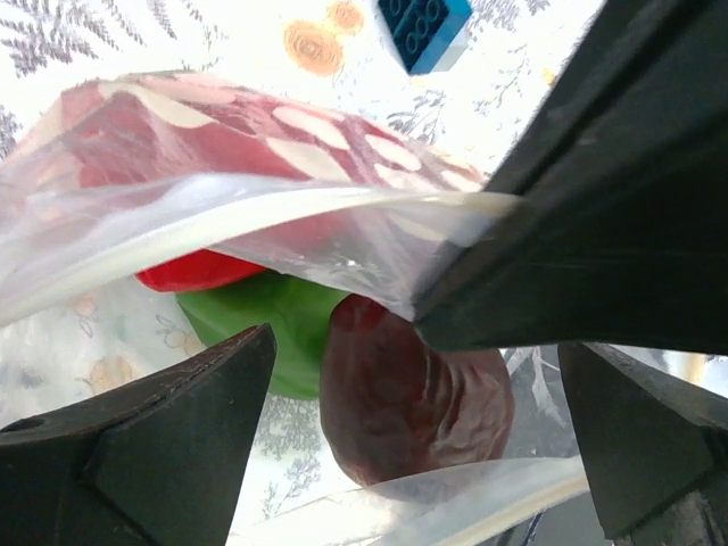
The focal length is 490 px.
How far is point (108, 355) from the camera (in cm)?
22.6
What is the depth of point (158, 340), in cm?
23.7
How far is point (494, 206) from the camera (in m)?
0.070
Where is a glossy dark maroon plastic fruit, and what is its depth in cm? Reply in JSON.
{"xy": [416, 403], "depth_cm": 13.4}
